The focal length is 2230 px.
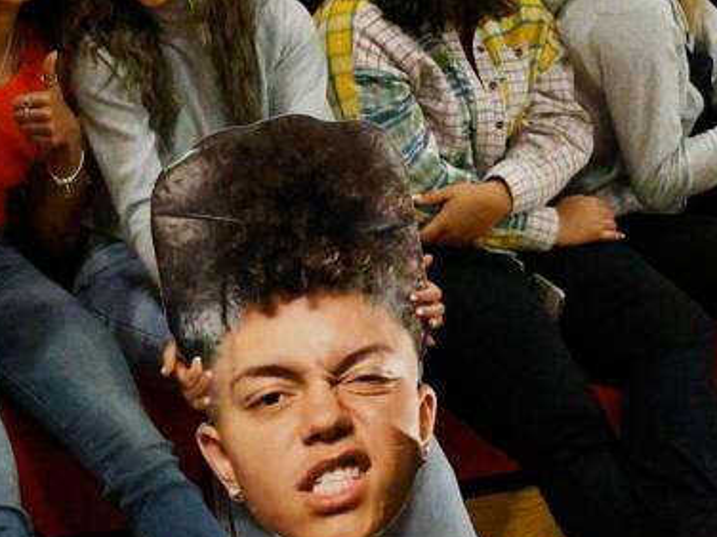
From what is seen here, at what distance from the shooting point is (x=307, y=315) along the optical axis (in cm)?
209

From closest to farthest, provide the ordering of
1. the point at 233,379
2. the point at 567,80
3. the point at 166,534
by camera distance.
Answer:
the point at 233,379
the point at 166,534
the point at 567,80

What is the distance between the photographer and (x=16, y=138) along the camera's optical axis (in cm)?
267

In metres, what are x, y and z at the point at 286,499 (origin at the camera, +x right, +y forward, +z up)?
(-0.07, 2.14, -0.22)

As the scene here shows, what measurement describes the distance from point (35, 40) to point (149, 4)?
16 cm

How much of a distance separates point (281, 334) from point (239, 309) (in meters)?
0.05

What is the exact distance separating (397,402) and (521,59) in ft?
3.00

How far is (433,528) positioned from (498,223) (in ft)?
1.41

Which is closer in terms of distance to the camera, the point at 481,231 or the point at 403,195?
the point at 403,195

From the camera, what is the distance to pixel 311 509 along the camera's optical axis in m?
2.14

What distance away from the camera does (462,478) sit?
10.1 feet

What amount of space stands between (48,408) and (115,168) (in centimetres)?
30

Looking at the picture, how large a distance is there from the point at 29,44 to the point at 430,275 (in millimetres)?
577

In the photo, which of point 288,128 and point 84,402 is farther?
point 84,402

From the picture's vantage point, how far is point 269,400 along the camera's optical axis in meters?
2.11

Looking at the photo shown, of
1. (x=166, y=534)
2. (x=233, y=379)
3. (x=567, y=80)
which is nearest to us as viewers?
(x=233, y=379)

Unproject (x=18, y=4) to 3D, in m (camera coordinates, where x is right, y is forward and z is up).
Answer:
(-0.41, 2.67, 0.32)

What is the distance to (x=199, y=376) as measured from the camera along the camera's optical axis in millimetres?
2127

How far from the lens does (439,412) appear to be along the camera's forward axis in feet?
9.73

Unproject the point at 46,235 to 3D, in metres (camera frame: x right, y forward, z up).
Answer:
(-0.40, 2.80, 0.04)

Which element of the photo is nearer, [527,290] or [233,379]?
[233,379]

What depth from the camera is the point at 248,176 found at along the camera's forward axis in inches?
82.5

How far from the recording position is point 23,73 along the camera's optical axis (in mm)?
2706
